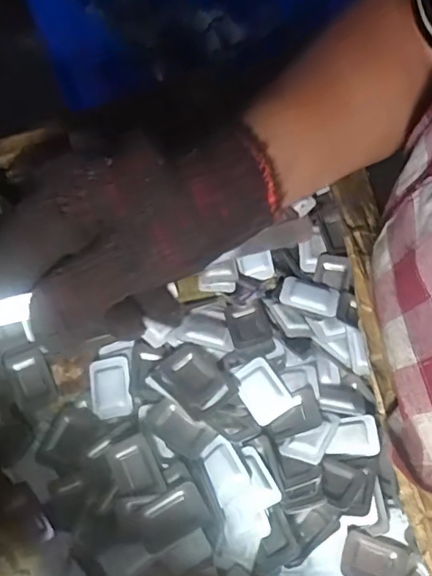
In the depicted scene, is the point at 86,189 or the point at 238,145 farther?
the point at 238,145

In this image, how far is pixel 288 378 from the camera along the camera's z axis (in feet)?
1.085

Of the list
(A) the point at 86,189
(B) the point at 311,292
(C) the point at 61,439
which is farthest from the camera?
(B) the point at 311,292

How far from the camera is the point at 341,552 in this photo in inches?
10.61

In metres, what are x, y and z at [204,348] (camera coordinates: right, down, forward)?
(-0.007, 0.041, 0.350)

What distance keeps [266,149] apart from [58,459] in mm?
217

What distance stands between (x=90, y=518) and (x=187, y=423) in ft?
0.259

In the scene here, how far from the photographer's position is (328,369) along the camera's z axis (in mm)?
347

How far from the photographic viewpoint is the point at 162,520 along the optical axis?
11.21 inches

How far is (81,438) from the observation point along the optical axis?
332 millimetres

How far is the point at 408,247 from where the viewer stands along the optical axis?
0.929 feet

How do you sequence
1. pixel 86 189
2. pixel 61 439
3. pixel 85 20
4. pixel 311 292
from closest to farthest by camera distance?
pixel 86 189 → pixel 61 439 → pixel 311 292 → pixel 85 20

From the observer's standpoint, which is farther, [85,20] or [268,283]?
[85,20]

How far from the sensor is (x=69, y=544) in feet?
0.961

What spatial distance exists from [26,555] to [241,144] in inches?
10.20

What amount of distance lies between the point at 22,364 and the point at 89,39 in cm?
60.4

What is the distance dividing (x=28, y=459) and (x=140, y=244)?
6.33 inches

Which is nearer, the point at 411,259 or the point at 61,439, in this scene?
the point at 411,259

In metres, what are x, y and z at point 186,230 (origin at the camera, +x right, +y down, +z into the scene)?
(-0.013, -0.026, 0.268)

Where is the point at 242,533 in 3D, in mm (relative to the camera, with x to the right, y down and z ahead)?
(14, 135, 275)

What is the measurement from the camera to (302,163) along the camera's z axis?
31.4cm

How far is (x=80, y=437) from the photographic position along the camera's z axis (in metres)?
0.333

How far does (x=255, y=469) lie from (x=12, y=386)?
170 millimetres
